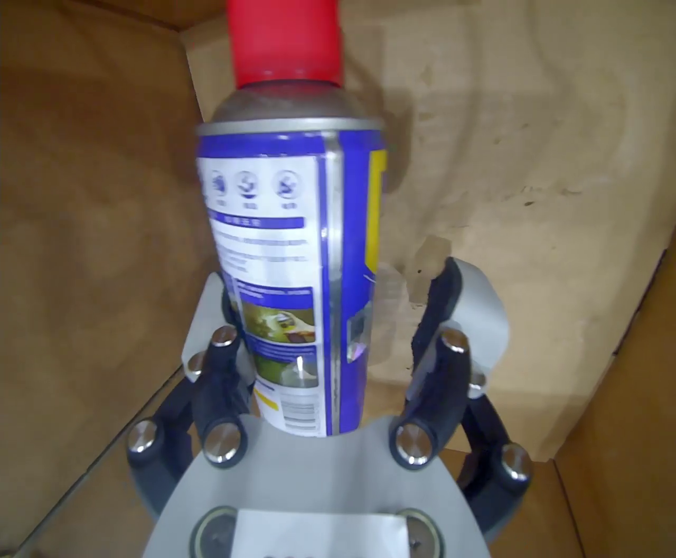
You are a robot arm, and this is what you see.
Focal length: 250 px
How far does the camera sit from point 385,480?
Depth: 5.3 cm.

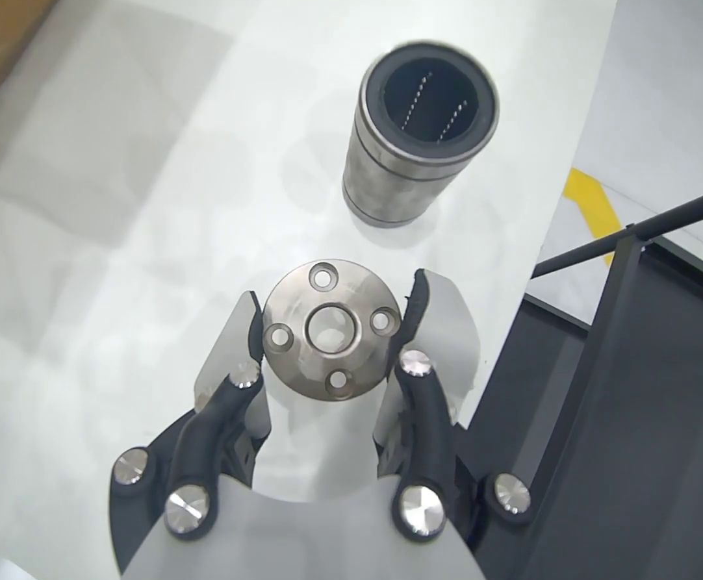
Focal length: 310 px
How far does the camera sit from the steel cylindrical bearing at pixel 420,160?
Depth: 11.3 cm.

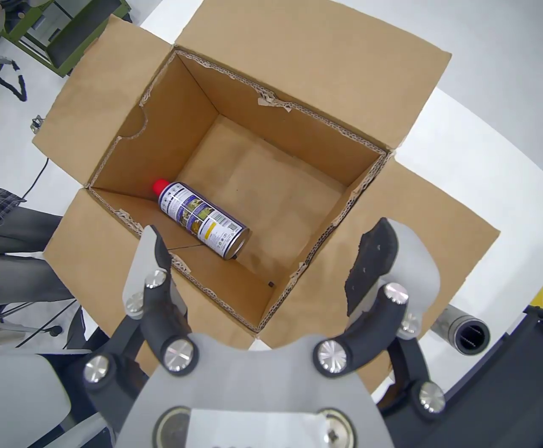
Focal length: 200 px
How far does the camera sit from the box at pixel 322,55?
Depth: 21.0 cm.

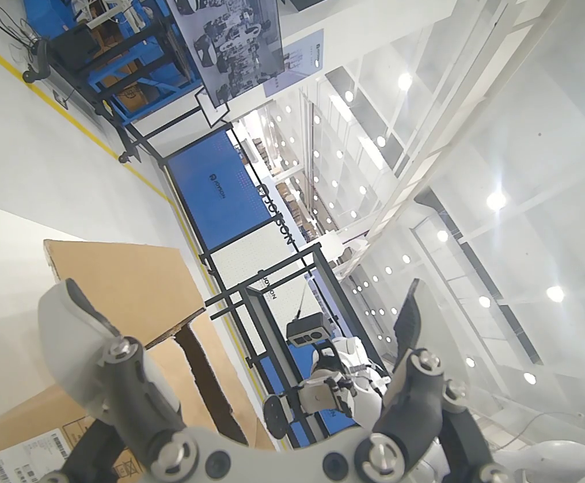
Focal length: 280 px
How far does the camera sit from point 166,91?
Depth: 300.7 cm.

